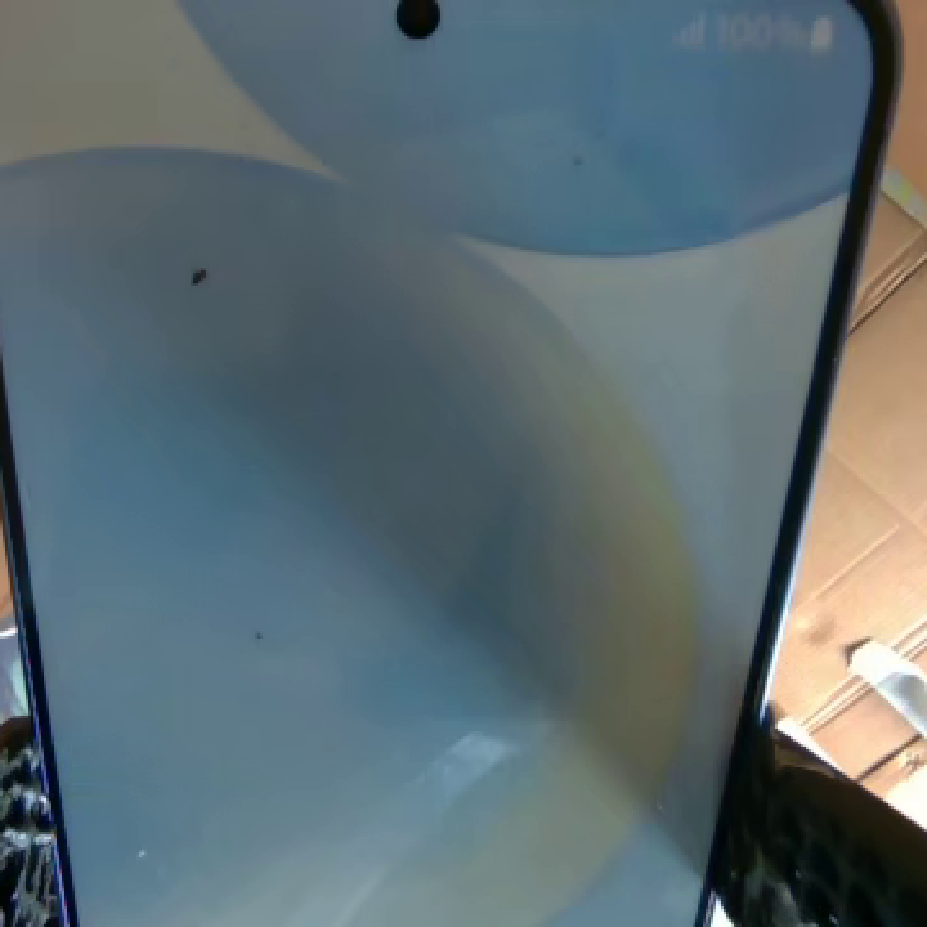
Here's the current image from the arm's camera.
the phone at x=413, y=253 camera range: 3 inches.
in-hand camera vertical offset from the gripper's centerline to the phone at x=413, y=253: Up by 2 inches.
